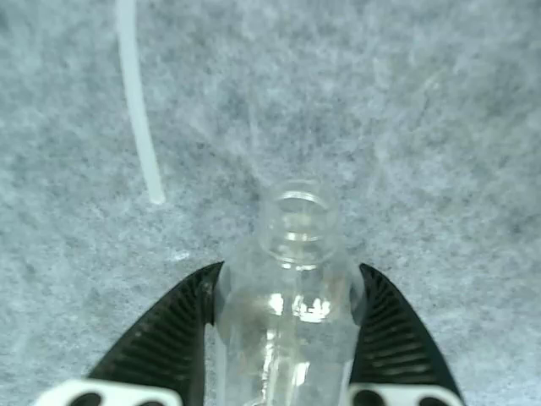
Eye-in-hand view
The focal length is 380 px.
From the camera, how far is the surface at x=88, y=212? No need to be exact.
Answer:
12 centimeters.
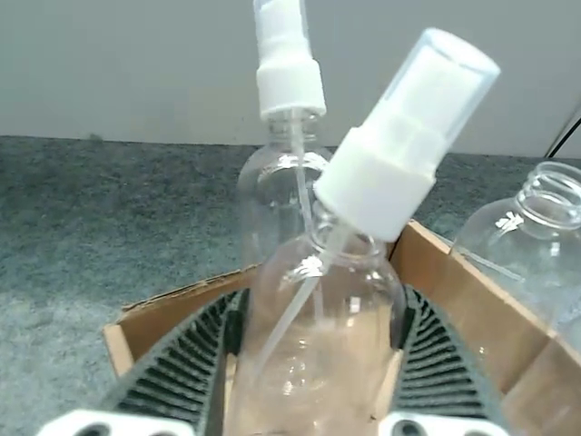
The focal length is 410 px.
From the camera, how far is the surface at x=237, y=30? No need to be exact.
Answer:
29 centimeters.
